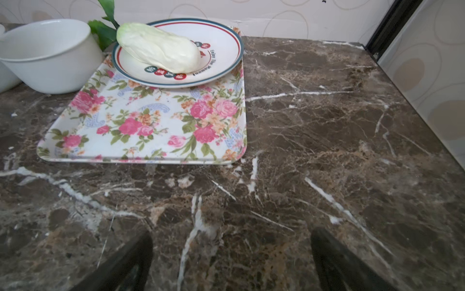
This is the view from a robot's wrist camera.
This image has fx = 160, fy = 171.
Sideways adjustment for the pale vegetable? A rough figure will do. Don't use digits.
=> Left ten centimetres.
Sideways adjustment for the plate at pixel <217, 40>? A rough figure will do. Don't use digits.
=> Left three centimetres.
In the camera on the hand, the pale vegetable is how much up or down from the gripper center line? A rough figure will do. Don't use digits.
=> Up ten centimetres.
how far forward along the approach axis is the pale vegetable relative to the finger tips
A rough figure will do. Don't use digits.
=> Eighteen centimetres.
